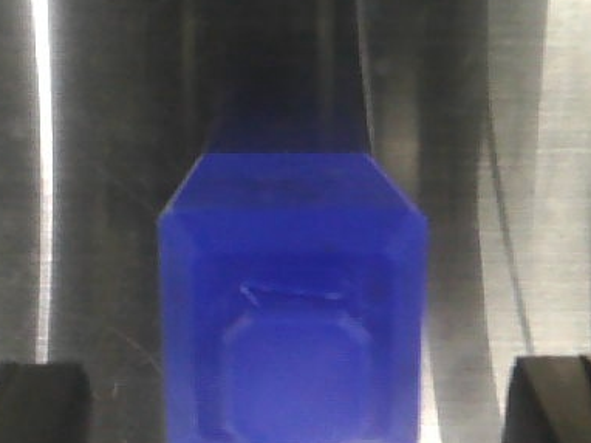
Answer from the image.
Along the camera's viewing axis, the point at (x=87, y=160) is 19.4 centimeters out.
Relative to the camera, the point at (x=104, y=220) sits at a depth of 19.7 centimeters.
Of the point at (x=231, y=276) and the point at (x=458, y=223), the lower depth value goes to the point at (x=231, y=276).
